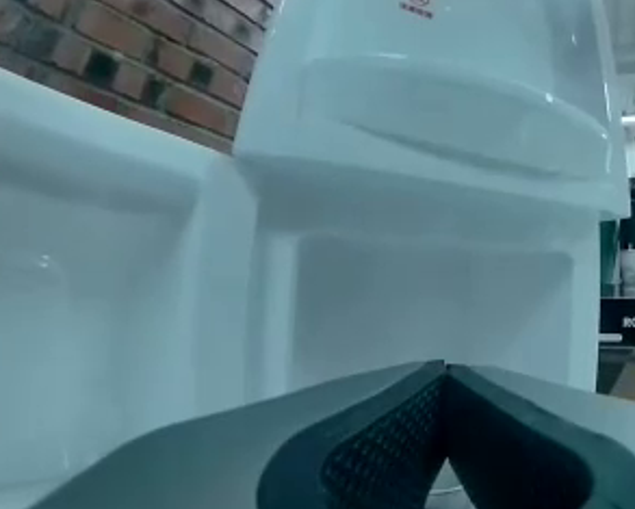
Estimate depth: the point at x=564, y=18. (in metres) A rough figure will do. 0.22 metres
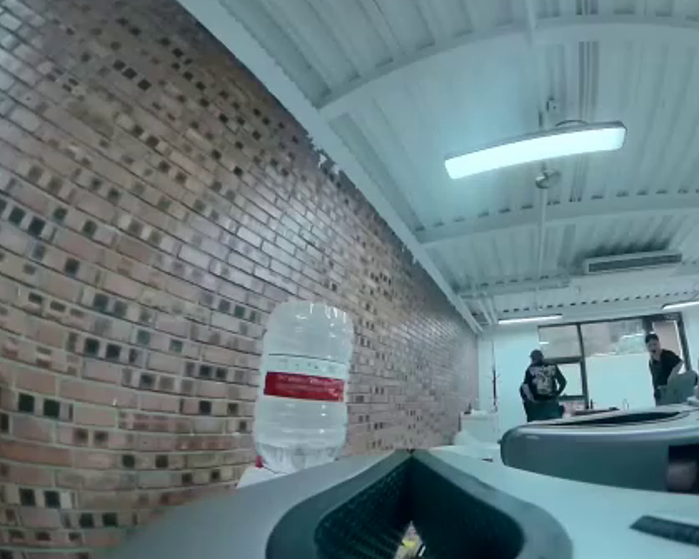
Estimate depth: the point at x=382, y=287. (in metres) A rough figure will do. 1.97 metres
